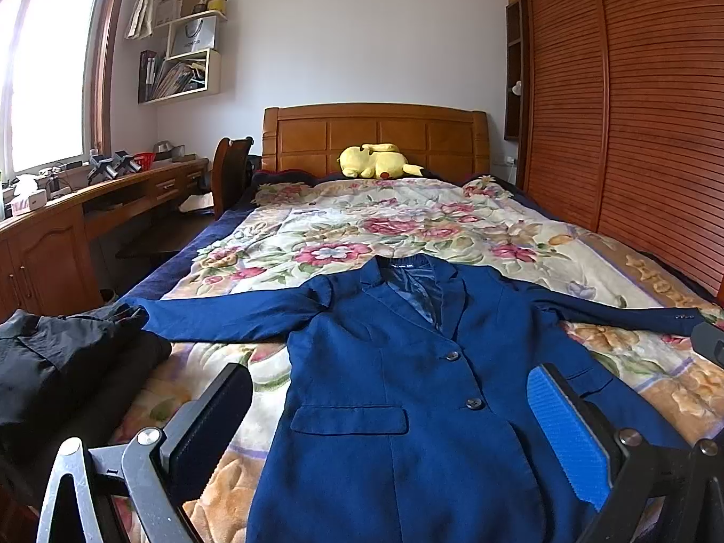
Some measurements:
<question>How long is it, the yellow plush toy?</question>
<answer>36.6 cm</answer>
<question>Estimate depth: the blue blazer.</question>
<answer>33.0 cm</answer>
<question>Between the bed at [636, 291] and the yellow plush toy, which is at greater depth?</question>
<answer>the yellow plush toy</answer>
